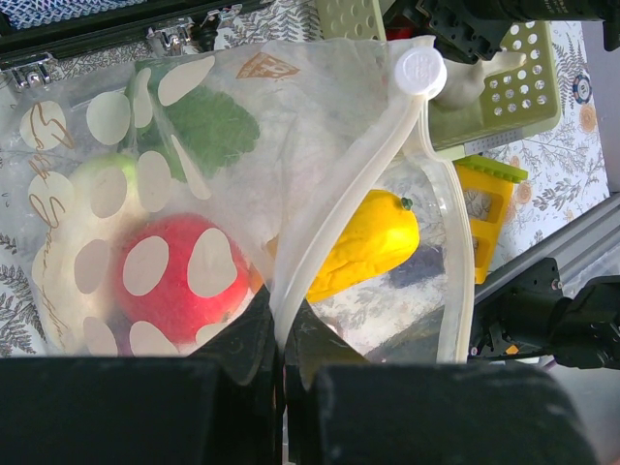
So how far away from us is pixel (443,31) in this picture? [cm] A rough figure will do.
33 cm
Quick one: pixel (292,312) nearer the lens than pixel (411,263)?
yes
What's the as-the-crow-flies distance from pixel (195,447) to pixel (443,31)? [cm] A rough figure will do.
36 cm
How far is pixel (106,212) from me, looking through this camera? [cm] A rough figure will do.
23 cm
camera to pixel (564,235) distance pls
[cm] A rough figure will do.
58 cm
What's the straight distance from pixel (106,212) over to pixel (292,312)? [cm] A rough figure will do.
17 cm
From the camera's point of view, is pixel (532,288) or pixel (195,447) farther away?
pixel (532,288)
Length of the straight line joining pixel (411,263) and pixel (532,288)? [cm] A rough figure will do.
20 cm
